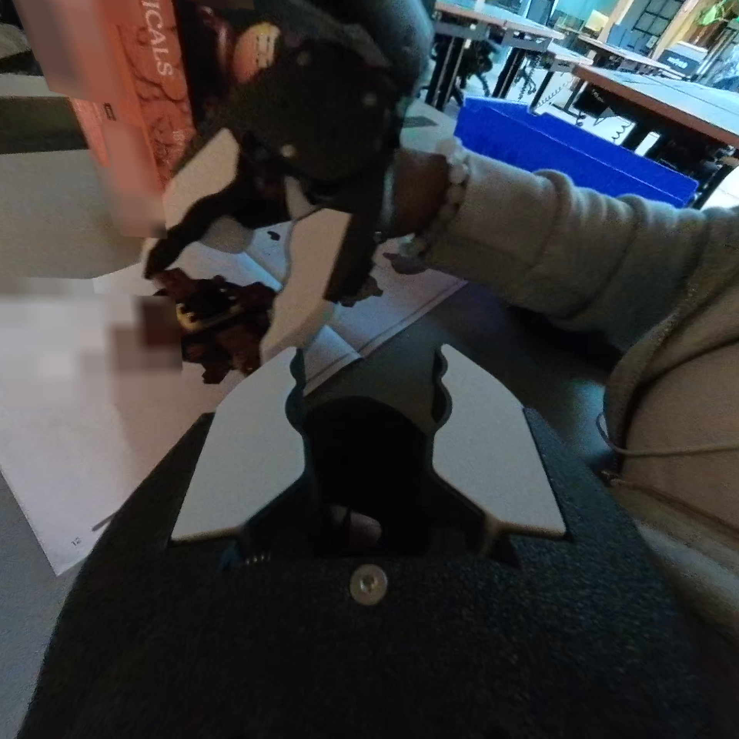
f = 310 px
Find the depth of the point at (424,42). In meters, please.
Around 0.137 m.
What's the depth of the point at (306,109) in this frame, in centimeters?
That's 14.3 cm.
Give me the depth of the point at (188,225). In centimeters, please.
I'd estimate 16.9 cm.
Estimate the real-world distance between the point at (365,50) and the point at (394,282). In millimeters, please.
191 mm or so.
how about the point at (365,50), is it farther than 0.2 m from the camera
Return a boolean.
false
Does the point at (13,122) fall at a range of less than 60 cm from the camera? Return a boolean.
true
